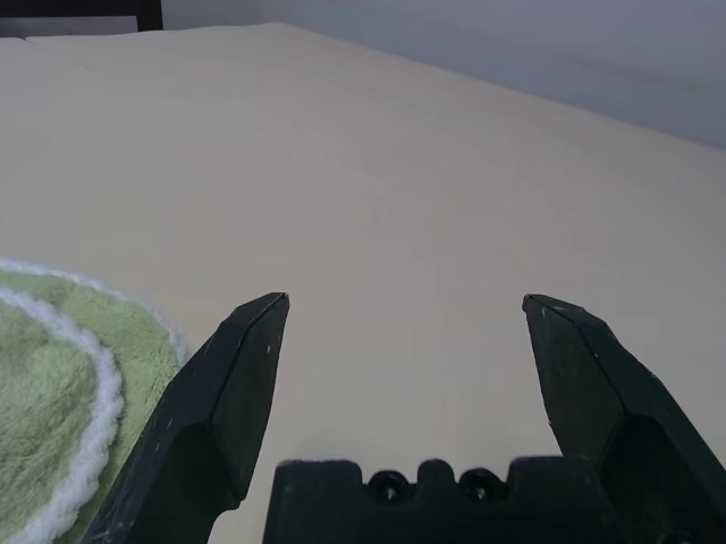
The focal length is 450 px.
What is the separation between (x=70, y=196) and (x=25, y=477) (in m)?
0.22

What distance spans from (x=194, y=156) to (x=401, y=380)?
288 mm

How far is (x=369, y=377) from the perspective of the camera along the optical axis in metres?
0.24

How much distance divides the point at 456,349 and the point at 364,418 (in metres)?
0.08

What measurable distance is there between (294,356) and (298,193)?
0.625 ft

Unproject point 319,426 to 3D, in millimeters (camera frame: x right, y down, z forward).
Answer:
(-18, 73, 208)

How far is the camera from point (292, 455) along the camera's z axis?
0.19 meters

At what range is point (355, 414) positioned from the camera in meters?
0.22

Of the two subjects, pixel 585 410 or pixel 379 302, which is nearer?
pixel 585 410

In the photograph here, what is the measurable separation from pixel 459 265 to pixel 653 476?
0.925 ft

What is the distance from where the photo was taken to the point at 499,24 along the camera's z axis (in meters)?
0.74

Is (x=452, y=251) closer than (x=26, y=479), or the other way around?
(x=26, y=479)

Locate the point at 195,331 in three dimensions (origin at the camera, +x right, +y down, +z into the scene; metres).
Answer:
(-0.087, 0.033, 0.238)

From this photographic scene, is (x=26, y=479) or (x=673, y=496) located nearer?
(x=673, y=496)

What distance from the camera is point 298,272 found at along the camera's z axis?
0.30m

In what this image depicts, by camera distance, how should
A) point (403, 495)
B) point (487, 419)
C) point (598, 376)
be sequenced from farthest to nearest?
1. point (487, 419)
2. point (598, 376)
3. point (403, 495)

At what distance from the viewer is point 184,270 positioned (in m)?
0.28

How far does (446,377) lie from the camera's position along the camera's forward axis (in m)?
0.25

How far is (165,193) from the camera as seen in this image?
0.34 meters

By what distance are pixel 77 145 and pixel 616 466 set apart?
0.43 metres

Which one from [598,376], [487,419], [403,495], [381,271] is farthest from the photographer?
[381,271]

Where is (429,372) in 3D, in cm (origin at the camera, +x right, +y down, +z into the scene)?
(4.0, 5.8, 25.4)

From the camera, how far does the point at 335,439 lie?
8.08 inches
